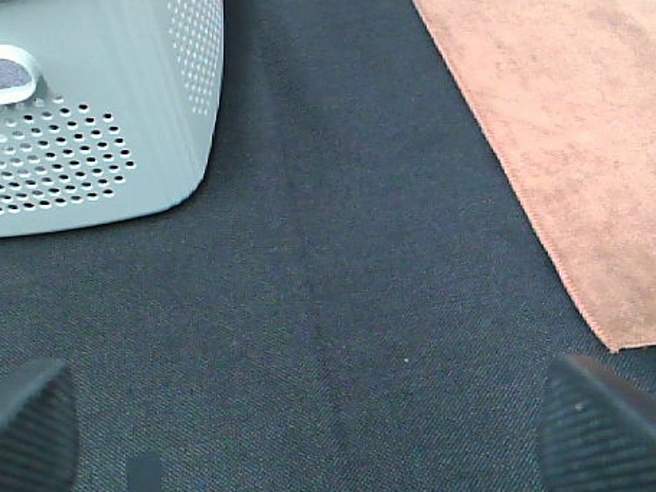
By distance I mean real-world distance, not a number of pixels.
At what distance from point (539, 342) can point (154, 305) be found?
8.73 inches

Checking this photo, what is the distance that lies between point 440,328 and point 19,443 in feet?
1.052

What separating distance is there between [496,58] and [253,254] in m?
0.244

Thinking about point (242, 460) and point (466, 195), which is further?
point (466, 195)

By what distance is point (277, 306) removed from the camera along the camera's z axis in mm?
418

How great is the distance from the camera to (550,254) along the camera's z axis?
42.4cm

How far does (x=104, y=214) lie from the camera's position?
45.8cm

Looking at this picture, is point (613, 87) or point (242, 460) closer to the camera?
point (242, 460)

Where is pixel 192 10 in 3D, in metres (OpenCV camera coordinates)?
(-0.086, -0.150, 0.448)

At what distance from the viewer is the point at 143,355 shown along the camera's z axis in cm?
40.6

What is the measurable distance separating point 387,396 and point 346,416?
2.4cm

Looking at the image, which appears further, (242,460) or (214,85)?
(214,85)

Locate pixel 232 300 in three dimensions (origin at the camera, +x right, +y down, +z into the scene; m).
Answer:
(-0.057, 0.033, 0.424)

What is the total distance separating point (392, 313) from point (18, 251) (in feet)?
0.816

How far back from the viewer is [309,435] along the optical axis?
36.9 cm

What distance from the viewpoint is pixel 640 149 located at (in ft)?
1.533

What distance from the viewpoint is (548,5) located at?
568 mm

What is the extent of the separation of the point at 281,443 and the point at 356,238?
0.137 metres

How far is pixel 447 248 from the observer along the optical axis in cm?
43.3

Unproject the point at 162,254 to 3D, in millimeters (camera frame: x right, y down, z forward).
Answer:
(-106, 5, 451)

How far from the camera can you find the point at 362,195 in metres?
0.466
